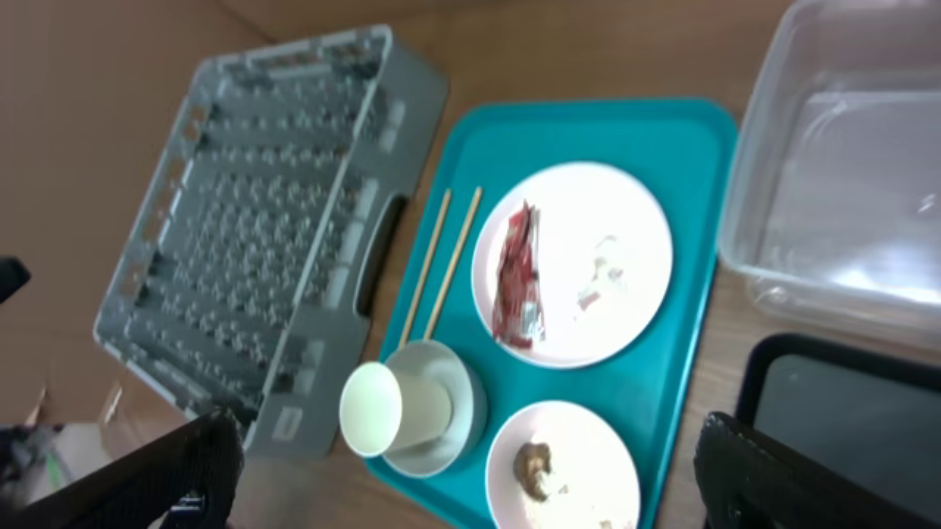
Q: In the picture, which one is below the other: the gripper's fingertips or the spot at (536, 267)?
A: The gripper's fingertips appear below the spot at (536, 267) in the picture.
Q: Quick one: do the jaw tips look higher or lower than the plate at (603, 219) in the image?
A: The jaw tips are lower in the image.
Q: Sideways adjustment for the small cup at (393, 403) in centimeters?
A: Should be 6.3 centimetres left.
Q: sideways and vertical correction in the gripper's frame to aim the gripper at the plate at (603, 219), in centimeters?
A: You'd move 12.1 centimetres right and 7.1 centimetres down.
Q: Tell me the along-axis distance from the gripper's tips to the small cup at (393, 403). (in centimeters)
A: About 24.5 centimetres along the axis.
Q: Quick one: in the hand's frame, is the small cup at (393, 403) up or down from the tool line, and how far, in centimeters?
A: Move the gripper 20.4 centimetres down.
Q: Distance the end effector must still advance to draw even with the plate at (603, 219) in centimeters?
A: 33.4 centimetres from the fingertips.
